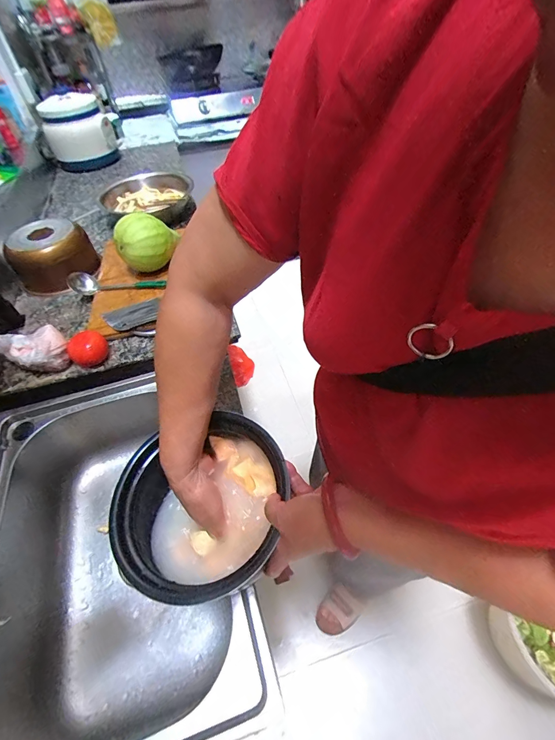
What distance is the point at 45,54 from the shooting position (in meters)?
1.535

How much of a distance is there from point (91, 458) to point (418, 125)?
2.467ft

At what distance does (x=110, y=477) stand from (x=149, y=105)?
6.873 ft

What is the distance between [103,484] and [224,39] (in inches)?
82.53

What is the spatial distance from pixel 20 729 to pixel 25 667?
2.68 inches

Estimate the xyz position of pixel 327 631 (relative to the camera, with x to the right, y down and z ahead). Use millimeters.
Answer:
(140, 748, 966)

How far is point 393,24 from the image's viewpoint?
15.6 centimetres

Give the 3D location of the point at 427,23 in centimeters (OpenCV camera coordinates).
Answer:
(6.8, -15.7, 15.3)

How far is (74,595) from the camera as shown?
22.28 inches

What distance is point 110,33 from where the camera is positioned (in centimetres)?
157.6

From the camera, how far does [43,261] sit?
0.777 m

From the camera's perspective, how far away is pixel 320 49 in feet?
0.585

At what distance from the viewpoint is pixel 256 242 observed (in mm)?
264

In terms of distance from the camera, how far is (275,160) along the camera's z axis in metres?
0.226

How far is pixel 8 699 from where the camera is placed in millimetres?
461

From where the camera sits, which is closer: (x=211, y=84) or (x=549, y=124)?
(x=549, y=124)

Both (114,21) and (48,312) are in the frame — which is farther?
(114,21)

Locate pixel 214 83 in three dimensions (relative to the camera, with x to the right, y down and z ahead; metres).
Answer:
(-0.313, -1.401, 1.637)

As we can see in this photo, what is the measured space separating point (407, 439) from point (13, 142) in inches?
65.58

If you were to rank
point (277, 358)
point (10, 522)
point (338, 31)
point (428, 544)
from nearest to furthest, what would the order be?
point (338, 31)
point (428, 544)
point (10, 522)
point (277, 358)

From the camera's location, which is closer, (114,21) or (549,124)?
(549,124)

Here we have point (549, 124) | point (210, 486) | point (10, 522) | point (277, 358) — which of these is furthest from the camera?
point (277, 358)

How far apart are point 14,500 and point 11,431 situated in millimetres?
127
